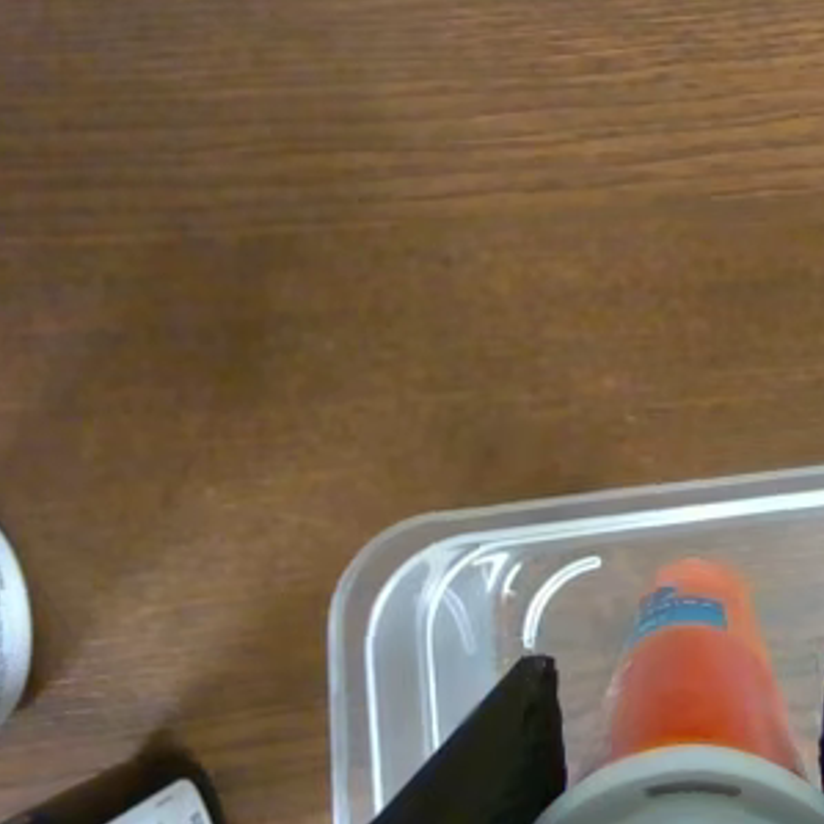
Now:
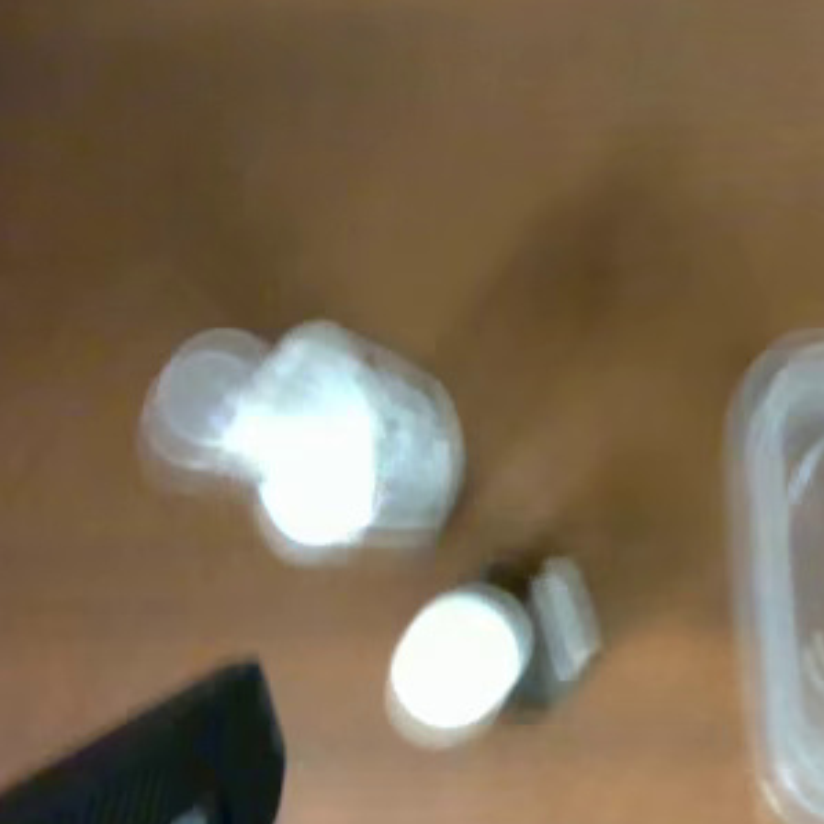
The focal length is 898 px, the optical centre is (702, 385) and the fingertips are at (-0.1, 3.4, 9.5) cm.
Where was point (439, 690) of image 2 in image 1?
out of view
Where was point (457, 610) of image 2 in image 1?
out of view
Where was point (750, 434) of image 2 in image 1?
[367, 632]
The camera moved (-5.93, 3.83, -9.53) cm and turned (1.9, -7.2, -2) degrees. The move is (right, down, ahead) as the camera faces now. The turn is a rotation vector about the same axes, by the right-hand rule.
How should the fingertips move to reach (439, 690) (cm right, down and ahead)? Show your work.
In image 1: out of view, so can't triangulate
Depth by eye ≈ 23.3 cm
Right of the camera = (x - centre x) * depth / focal length = (439 - 702) * 23.3 / 898 = -6.8 cm
Down from the camera = (y - centre y) * depth / focal length = (690 - 385) * 23.3 / 898 = 7.9 cm
Offset = (right, down, depth) - fingertips = (-6.8, 7.9, 23.3) - (-0.1, 3.4, 9.5) = (-6.7, 4.5, 13.8) cm
Between the fingers? no
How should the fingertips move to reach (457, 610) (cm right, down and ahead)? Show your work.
In image 1: out of view, so can't triangulate
Depth by eye ≈ 23.7 cm
Right of the camera = (x - centre x) * depth / focal length = (457 - 702) * 23.7 / 898 = -6.5 cm
Down from the camera = (y - centre y) * depth / focal length = (610 - 385) * 23.7 / 898 = 5.9 cm
Offset = (right, down, depth) - fingertips = (-6.5, 5.9, 23.7) - (-0.1, 3.4, 9.5) = (-6.4, 2.5, 14.2) cm
Between the fingers? no
